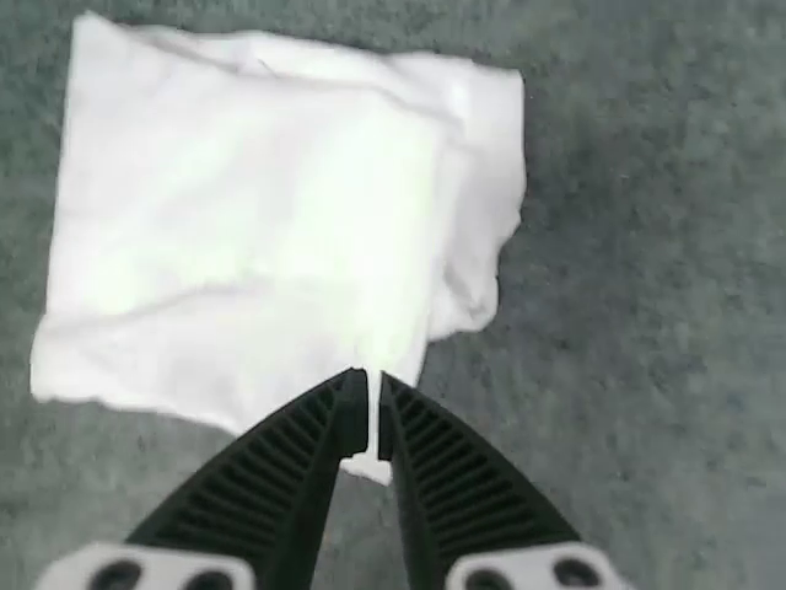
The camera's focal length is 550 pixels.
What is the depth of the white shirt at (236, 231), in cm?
21.8
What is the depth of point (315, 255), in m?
0.223
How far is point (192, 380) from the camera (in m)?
0.225
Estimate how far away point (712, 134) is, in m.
0.236
